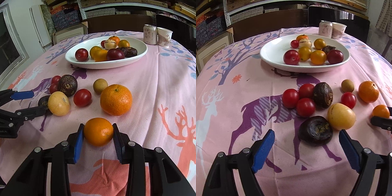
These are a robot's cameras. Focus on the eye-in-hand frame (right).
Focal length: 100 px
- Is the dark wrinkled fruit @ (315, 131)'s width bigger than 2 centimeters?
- Yep
